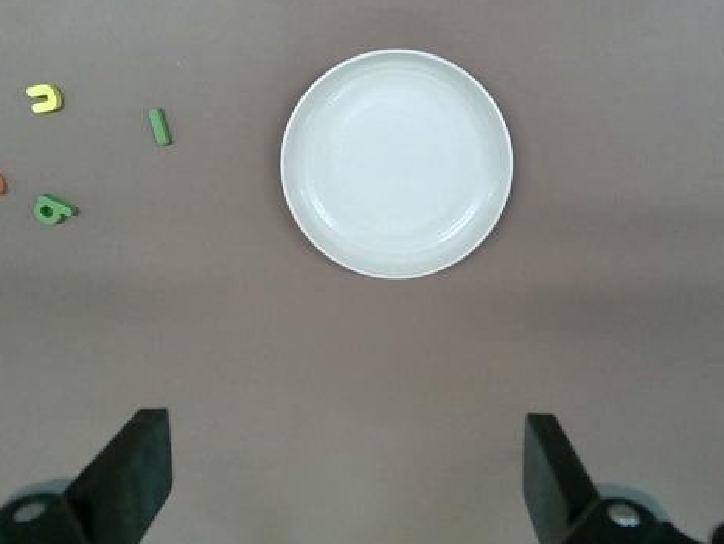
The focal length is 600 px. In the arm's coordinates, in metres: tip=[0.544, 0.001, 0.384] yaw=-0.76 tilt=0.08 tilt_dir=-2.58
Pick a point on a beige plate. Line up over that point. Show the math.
Beige plate: pixel (396, 163)
Where the gripper would land: (384, 191)
Offset right in the picture ≈ 0.012 m
Offset up in the picture ≈ 0.025 m
Picture right, in the arm's axes = (cos(yaw), sin(yaw)) = (cos(-0.76), sin(-0.76)) = (0.725, -0.689)
Picture up, in the arm's axes = (-sin(yaw), cos(yaw)) = (0.689, 0.725)
Move = offset right * picture right + offset up * picture up = 0.012 * (0.725, -0.689) + 0.025 * (0.689, 0.725) = (0.026, 0.010) m
New position = tip + move = (0.544, 0.001) + (0.026, 0.010) = (0.570, 0.011) m
Distance to move = sqrt(0.026^2 + 0.010^2) = 0.028 m
Lined up before the move (within 0.02 m)? 0.028 >= 0.02, so no
